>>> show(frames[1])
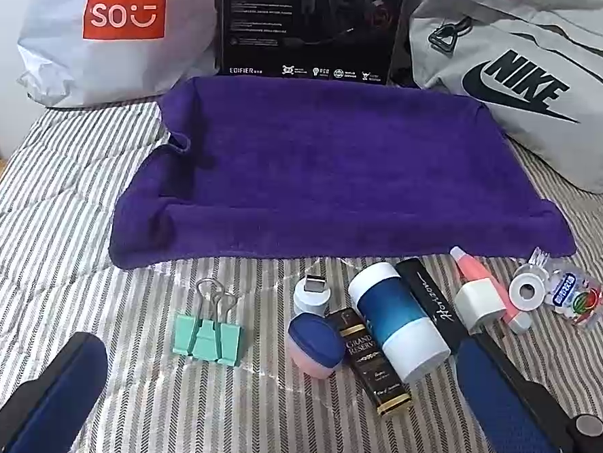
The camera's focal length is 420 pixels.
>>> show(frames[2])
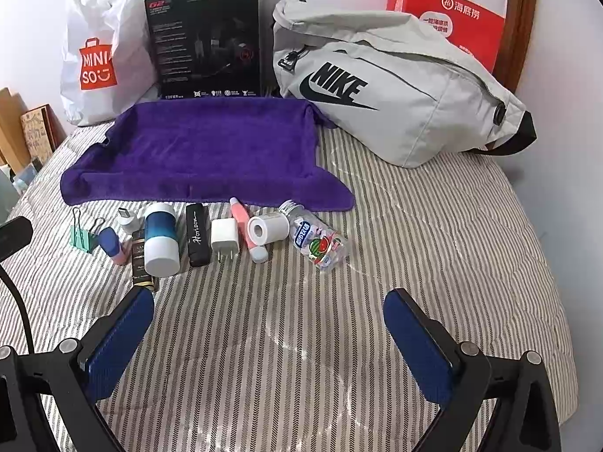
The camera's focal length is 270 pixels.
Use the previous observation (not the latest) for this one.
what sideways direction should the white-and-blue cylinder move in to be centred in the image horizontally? left
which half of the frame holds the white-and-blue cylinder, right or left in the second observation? left
